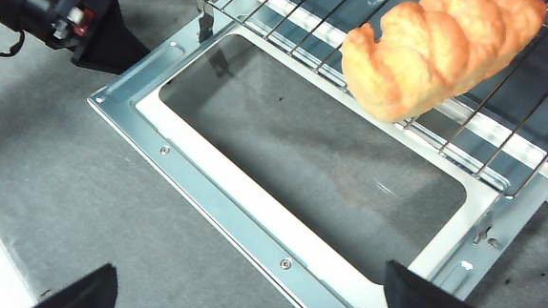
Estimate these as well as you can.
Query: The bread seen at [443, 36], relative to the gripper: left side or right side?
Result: right
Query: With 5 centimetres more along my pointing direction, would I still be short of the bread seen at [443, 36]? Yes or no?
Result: yes
